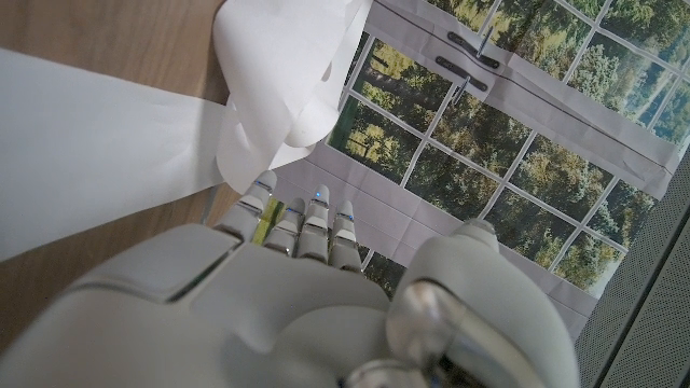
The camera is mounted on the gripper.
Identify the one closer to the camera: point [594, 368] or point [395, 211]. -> Point [395, 211].
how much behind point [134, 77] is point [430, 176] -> Approximately 17.0 inches.
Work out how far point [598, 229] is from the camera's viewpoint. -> Approximately 21.3 inches.
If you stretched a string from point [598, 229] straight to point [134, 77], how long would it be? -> Approximately 31.5 inches.
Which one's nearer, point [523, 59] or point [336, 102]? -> Point [336, 102].
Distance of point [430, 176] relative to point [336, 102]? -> Approximately 11.3 inches.
